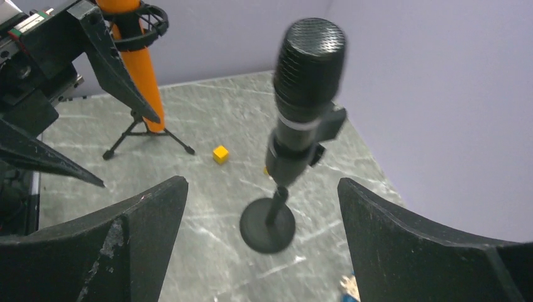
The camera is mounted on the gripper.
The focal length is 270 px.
camera range to the microphone seen at (308, 72) - 15 cm.
lateral correction for the small yellow cube seen at (220, 153) - Left.
gripper lateral delta to the microphone seen at (308, 72) - Right 3 cm.
